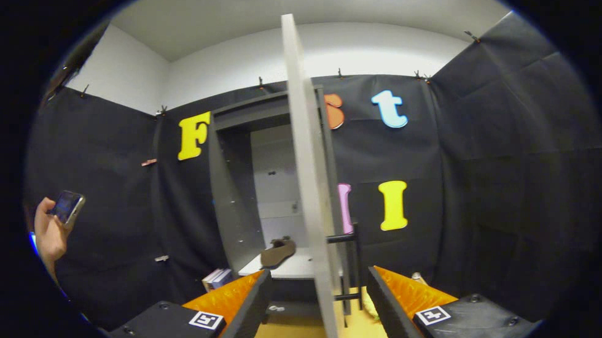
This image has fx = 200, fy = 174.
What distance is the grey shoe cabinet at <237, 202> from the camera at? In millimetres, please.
634 mm
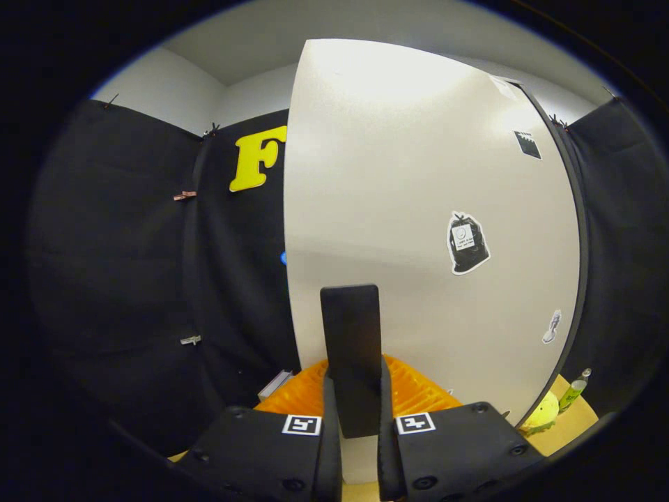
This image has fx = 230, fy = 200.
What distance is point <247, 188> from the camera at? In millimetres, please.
795 mm
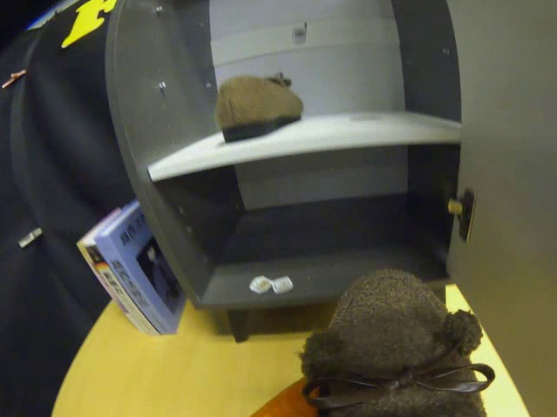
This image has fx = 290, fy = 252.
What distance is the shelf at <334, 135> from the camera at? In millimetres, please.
237 mm
